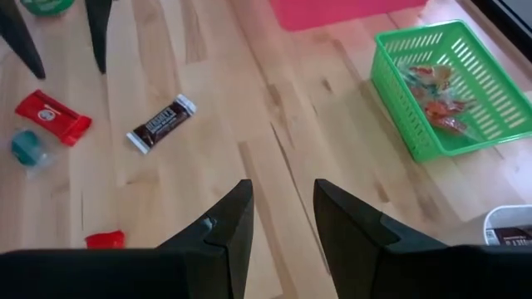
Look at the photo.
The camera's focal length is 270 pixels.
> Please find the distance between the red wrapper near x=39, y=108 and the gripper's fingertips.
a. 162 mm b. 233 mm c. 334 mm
c
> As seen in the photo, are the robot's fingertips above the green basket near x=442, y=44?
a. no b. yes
a
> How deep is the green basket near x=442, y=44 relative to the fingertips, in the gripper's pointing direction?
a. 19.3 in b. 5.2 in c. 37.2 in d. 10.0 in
d
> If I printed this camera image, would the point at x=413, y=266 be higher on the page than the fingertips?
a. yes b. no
b
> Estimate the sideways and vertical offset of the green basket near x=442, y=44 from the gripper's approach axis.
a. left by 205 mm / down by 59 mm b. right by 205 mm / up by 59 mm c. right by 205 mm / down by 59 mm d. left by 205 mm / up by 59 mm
b
